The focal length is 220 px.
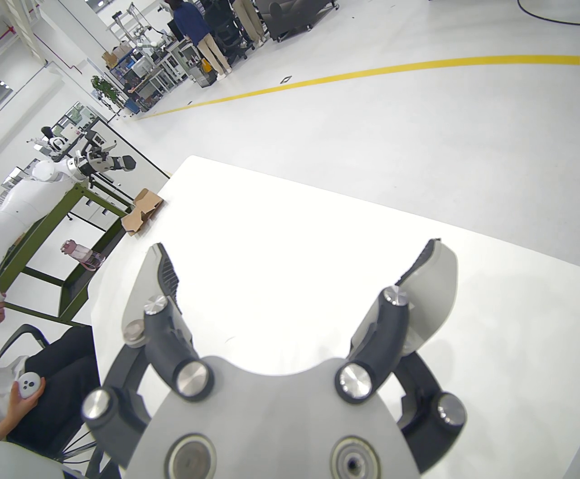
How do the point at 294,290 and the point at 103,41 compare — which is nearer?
the point at 294,290

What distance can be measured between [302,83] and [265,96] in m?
0.47

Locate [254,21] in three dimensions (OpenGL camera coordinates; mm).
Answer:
(-478, 2954, -2976)

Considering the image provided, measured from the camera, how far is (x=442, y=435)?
0.05 m

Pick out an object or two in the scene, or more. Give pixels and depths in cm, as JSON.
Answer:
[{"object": "carton", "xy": [142, 210], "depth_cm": 68.6}, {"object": "pink bottle", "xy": [79, 254], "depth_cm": 97.2}]

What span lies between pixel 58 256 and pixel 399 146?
376.9cm

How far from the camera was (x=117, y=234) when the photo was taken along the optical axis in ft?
3.74

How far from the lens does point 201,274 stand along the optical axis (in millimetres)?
450

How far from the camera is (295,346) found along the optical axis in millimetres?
284

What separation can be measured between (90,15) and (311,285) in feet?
21.27

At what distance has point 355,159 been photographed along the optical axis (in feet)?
4.16

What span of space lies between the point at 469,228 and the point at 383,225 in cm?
73.2

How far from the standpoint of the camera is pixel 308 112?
180.1cm

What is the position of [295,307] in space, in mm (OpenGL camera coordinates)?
(11, -116, -312)

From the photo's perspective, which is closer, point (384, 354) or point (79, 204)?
point (384, 354)

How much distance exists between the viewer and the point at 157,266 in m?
0.09

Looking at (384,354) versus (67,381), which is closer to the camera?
(384,354)

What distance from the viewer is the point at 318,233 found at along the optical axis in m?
0.36
